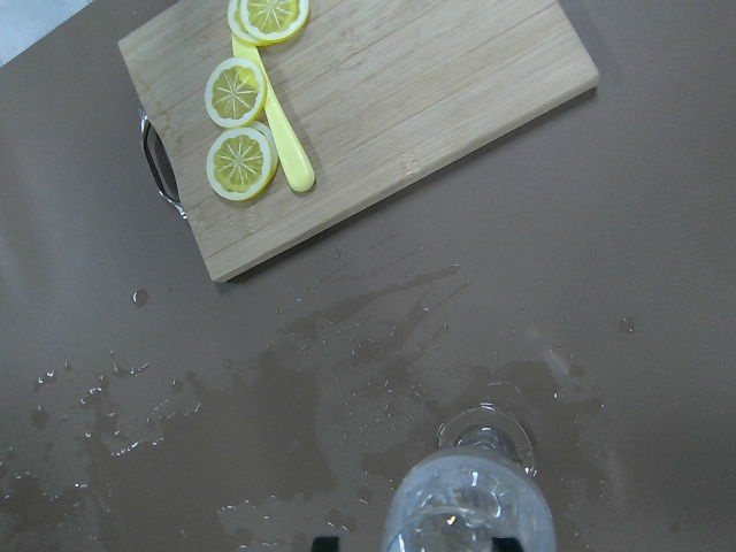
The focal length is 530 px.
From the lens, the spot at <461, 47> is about 0.392m away.
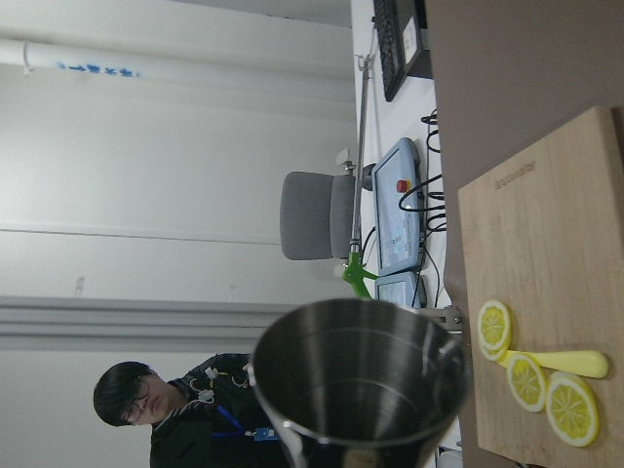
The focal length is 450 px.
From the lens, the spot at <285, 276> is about 2.595m away.
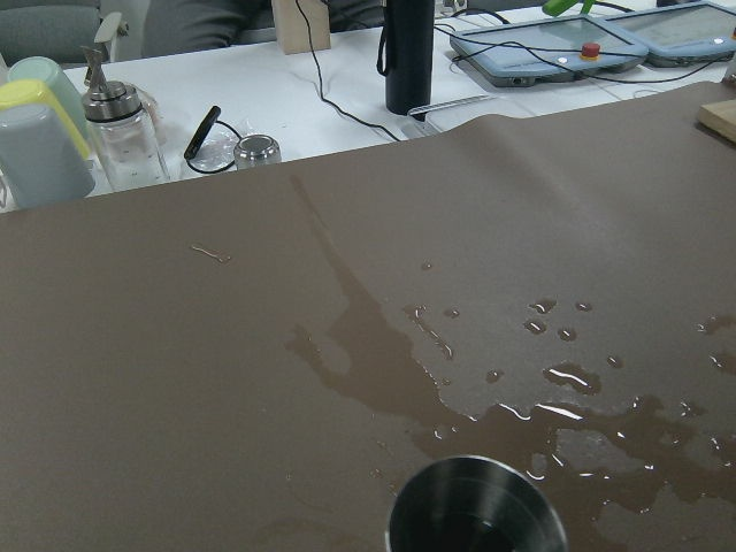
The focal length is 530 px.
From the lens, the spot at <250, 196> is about 0.477m away.
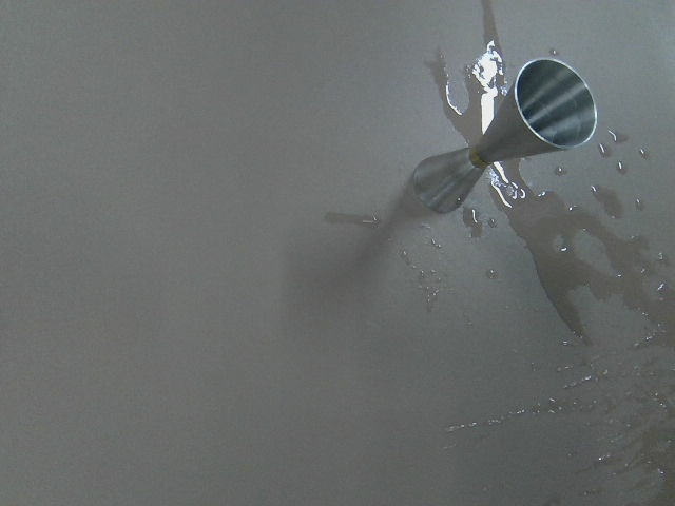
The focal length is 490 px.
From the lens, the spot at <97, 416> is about 0.252m away.
